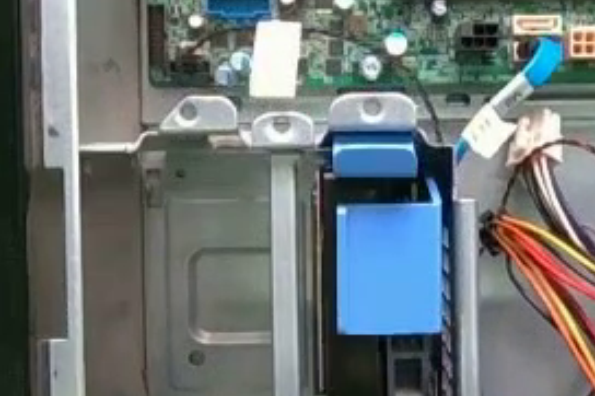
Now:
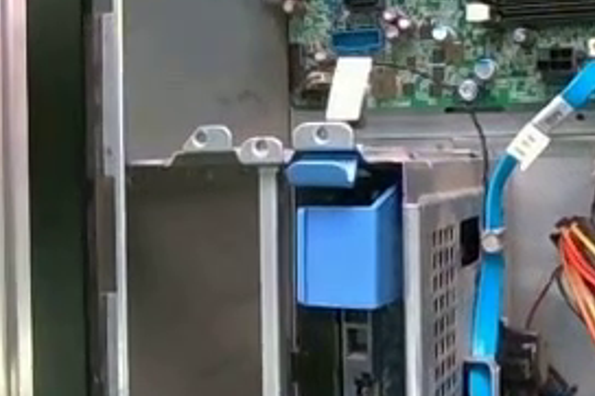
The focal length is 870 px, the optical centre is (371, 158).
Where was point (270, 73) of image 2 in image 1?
[127, 39]
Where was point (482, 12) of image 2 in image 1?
out of view
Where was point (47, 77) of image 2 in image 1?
out of view
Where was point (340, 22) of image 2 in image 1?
out of view
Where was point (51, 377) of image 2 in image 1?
out of view
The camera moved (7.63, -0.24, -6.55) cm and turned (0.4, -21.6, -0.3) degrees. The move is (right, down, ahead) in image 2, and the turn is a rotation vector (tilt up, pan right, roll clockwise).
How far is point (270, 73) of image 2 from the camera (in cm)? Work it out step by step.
Same point in image 1: (127, 39)
Lens distortion: small
Corrected for the turn = (127, 39) rotated by (-0.4, 21.6, 0.3) degrees = (462, 49)
Parallax in x = 462 - 270 = 192 px
Pixels from centre = 462 - 371 = 91 px
Depth = (focal length * move right - pixels from centre * move ahead) / parallax = (870 * 7.63 - 91 * (-6.55)) / 192 = (6638.1 - (-596.05)) / 192 = 7234.15 / 192 = 37.7 cm
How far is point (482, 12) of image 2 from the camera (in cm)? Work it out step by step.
Same point in image 1: out of view, so can't triangulate
Estimated depth ~ 33.4 cm
